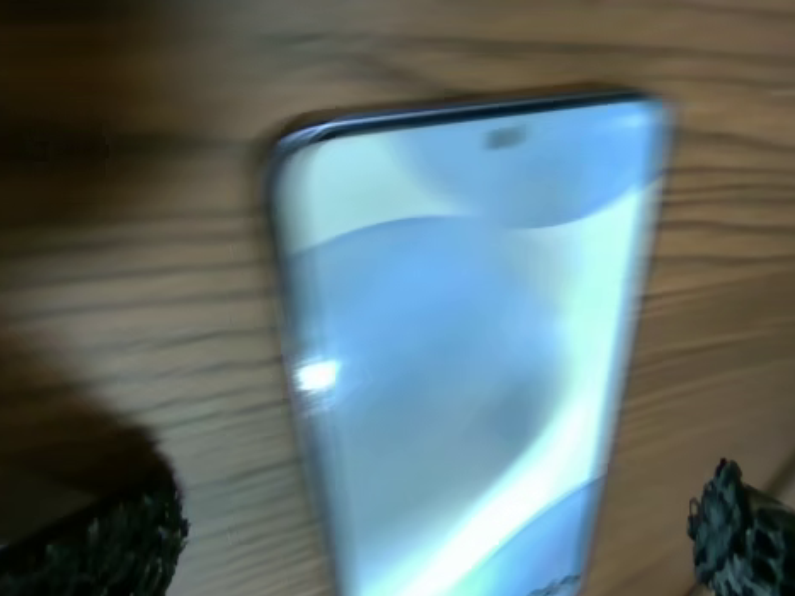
To land the fingertips on the phone at <465, 212>, translate the gripper 4 mm to the right, 44 mm up and 25 mm forward.
